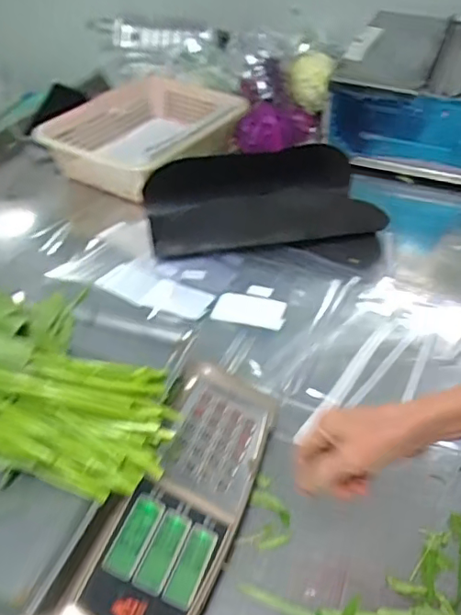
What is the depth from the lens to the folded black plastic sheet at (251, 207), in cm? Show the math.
Opposite edges: (151, 243), (387, 215)
Actual span across the line of sight ~ 38.9 cm
Apparent span = sqrt((387 - 151)**2 + (243 - 215)**2) = 238 px
Focal length ~ 550 px
Distance from the camera = focal length * actual span / apparent span = 550 * 38.9 / 238 = 89.9 cm
